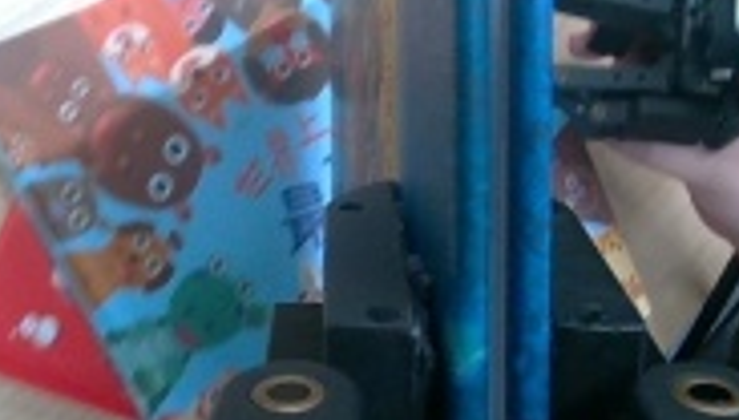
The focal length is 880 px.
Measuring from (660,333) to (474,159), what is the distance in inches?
18.67

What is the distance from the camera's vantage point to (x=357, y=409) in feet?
0.23

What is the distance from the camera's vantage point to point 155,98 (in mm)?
335

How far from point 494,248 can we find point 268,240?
28.6 cm

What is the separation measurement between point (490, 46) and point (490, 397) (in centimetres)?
3.0

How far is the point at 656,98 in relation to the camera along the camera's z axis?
1.211 ft

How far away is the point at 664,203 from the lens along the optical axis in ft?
1.72

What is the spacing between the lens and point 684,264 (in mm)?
532

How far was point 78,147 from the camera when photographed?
0.32 meters

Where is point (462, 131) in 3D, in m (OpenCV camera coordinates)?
(0.008, -0.007, 0.076)

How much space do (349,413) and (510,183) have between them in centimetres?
2.4

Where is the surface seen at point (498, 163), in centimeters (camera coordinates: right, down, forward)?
(1.1, -0.4, 7.6)

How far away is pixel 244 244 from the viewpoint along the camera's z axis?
1.152 ft

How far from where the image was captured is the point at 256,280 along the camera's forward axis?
353 millimetres

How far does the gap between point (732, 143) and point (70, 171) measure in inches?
10.99

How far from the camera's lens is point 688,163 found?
402 mm

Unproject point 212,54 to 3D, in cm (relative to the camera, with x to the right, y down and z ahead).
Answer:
(-6.3, -6.2, 35.1)

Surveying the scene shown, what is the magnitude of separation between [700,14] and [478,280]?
0.34 m
